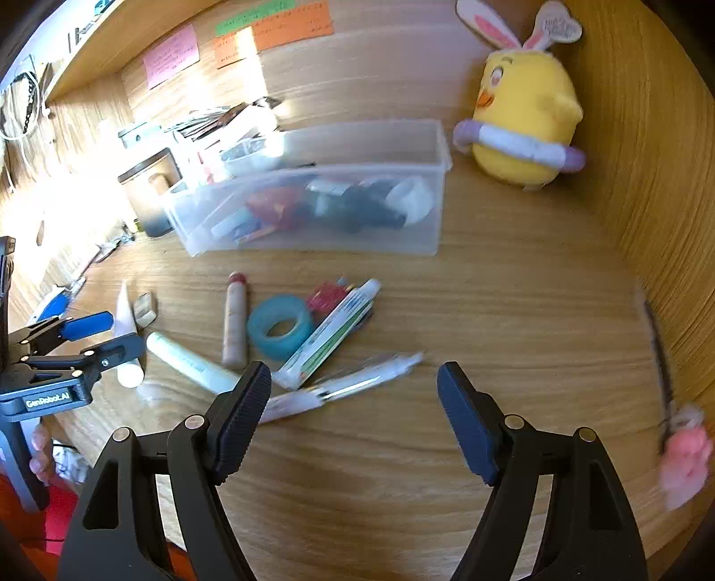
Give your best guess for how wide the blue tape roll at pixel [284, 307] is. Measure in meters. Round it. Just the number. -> 0.04
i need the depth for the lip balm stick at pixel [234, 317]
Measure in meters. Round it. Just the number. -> 0.17
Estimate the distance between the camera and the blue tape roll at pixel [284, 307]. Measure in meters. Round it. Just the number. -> 0.17
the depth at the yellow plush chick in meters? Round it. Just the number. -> 0.18
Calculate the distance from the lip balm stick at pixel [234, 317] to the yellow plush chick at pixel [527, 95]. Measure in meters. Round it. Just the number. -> 0.33
